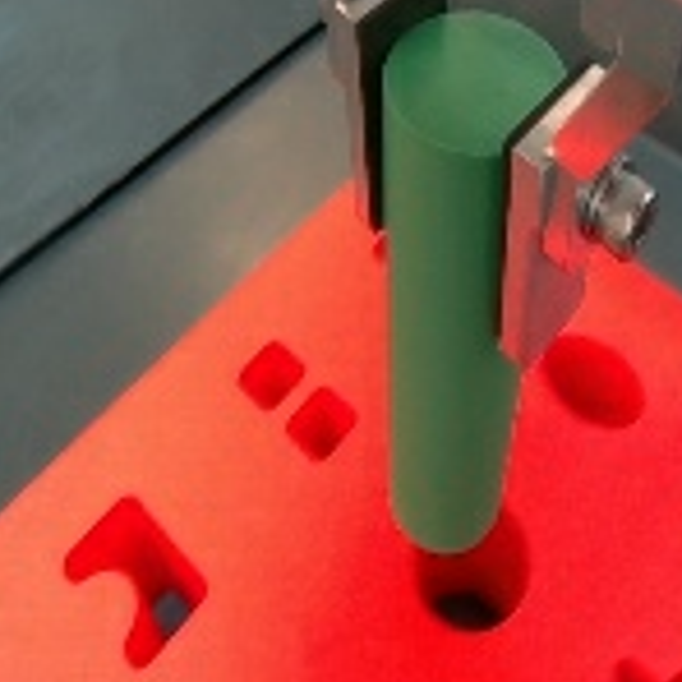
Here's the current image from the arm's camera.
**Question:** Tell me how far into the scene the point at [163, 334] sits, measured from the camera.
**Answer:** The point at [163, 334] sits about 336 millimetres away.

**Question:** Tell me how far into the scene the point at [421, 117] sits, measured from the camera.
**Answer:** The point at [421, 117] sits about 120 millimetres away.

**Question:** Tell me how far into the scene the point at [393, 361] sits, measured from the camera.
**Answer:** The point at [393, 361] sits about 158 millimetres away.

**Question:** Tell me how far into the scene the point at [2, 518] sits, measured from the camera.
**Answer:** The point at [2, 518] sits about 235 millimetres away.

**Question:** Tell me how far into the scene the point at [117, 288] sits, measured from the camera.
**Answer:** The point at [117, 288] sits about 354 millimetres away.

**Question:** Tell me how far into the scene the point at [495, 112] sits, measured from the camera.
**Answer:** The point at [495, 112] sits about 120 millimetres away.

